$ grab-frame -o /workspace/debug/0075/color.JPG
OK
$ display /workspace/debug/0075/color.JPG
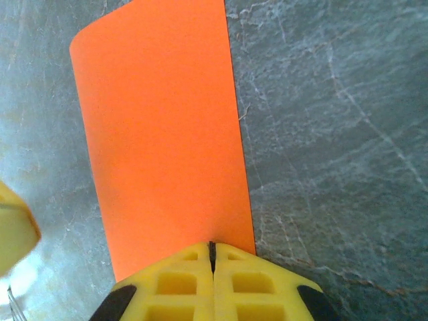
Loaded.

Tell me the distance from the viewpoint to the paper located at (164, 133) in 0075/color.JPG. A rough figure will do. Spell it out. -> Ten centimetres.
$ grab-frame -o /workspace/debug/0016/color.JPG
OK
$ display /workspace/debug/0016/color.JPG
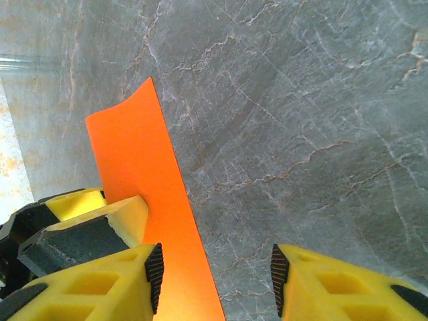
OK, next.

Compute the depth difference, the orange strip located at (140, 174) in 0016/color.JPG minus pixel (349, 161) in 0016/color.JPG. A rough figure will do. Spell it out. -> Ten centimetres.
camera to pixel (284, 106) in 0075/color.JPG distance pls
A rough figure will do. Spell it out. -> Seven centimetres.
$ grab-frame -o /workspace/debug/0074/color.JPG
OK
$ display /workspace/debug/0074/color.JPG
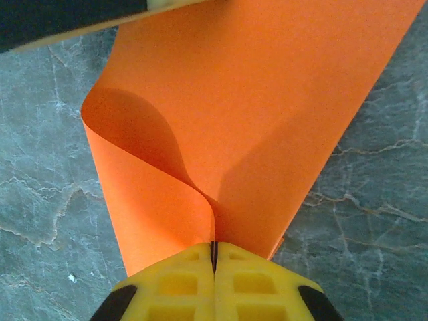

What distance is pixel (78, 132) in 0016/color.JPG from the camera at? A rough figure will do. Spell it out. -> Thirty centimetres.
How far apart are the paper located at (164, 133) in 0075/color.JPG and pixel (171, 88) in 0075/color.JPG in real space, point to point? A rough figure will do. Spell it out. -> Two centimetres.
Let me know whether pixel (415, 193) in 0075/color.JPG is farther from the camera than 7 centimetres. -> No.
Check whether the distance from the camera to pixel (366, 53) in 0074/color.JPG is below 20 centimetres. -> Yes.
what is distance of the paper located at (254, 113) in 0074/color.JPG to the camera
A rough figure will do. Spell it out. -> Eight centimetres.
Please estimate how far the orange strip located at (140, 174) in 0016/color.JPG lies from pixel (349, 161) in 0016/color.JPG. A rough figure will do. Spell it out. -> Fifteen centimetres.
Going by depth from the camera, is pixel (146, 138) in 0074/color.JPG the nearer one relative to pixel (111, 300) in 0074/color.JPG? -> No.
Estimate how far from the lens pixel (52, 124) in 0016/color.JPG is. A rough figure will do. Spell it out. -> Thirty-seven centimetres.
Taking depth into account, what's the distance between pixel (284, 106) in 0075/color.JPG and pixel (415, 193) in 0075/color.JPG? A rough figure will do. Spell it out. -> Three centimetres.
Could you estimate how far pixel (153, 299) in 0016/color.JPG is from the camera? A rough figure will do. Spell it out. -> Eight centimetres.
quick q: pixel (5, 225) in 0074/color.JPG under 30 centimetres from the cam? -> Yes.
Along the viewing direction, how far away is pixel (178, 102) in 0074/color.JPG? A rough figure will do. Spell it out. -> Nine centimetres.
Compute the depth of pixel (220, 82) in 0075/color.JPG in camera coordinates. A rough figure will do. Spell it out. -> Eight centimetres.
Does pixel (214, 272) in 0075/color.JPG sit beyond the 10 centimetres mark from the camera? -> No.
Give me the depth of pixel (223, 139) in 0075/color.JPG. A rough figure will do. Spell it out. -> Eight centimetres.
